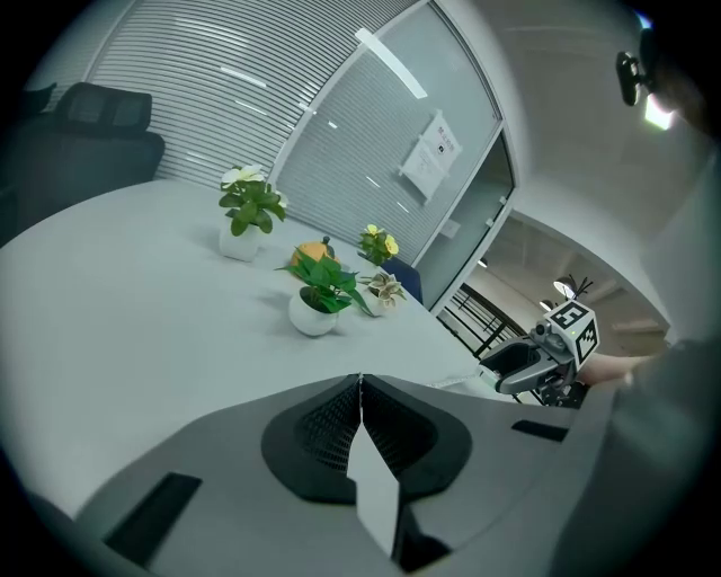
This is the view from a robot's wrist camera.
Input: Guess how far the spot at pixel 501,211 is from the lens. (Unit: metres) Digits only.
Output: 1.57
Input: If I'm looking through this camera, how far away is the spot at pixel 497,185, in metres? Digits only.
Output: 1.55
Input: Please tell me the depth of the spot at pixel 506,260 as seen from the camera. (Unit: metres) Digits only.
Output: 2.71
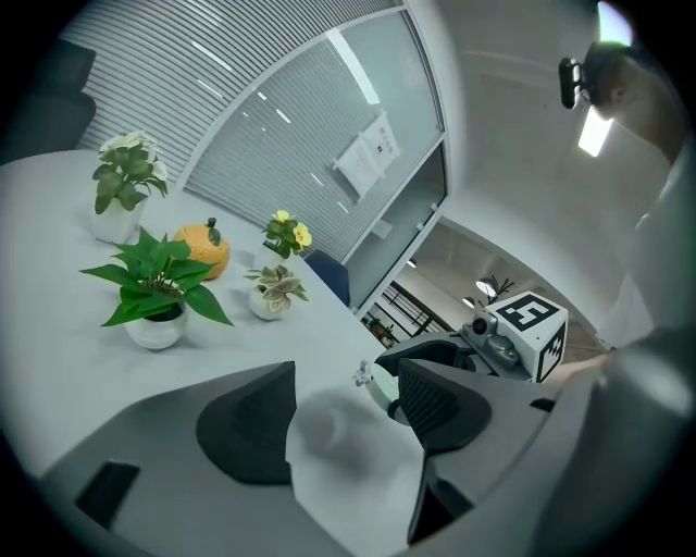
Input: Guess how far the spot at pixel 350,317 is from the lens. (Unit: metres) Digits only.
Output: 0.53
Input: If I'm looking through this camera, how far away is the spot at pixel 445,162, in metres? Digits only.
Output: 1.41
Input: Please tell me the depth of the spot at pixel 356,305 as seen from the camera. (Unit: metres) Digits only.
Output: 2.17
